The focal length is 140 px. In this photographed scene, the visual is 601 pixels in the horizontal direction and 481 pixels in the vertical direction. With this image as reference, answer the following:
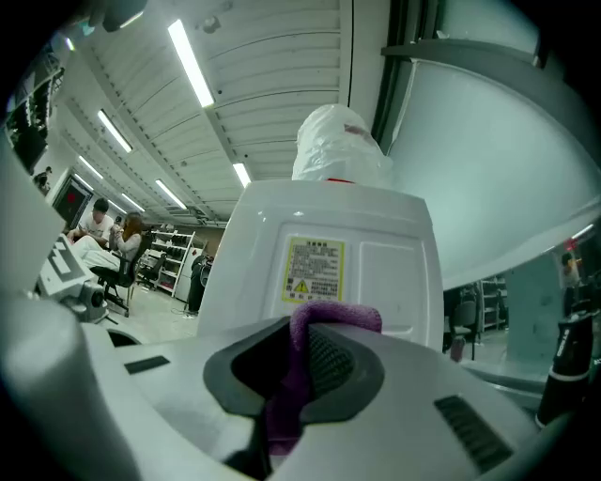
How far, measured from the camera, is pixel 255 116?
1.547 metres

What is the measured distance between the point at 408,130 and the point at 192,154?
133.32 inches

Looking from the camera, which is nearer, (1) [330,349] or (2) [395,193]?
(1) [330,349]

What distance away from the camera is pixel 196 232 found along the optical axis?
4.218m

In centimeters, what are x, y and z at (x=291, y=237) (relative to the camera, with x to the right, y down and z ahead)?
(-1.0, -0.9, 15.4)

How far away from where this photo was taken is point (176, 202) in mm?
3087

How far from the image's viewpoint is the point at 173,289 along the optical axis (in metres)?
2.985

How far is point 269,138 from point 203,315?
2478 millimetres

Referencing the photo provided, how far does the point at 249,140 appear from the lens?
190.9 cm

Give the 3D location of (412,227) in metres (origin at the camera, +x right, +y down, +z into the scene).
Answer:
(0.137, -0.022, 0.147)

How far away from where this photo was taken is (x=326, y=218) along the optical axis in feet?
0.525

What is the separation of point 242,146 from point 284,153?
0.718 m

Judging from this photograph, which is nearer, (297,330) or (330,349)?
(330,349)

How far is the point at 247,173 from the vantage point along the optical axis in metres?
2.181

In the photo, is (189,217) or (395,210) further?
(189,217)

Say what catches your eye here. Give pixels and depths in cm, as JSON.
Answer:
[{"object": "cloth", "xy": [300, 333], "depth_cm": 9.1}, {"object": "dispenser", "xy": [330, 254], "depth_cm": 14.3}]

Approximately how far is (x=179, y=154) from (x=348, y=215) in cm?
367.9

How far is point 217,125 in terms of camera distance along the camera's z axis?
1.600m
